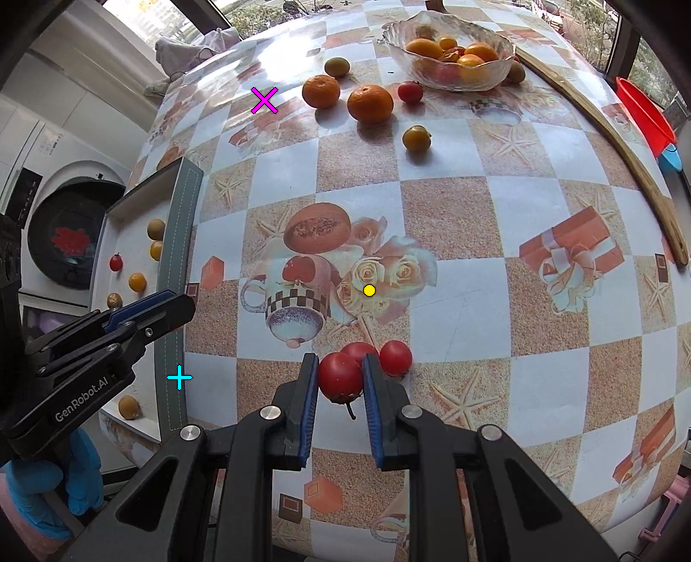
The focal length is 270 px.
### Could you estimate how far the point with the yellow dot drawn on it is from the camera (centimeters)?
17.1

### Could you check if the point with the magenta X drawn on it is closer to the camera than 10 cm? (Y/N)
N

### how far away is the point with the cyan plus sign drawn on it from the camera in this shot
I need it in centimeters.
20.4

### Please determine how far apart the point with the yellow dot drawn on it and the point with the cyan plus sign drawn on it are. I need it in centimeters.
18.6

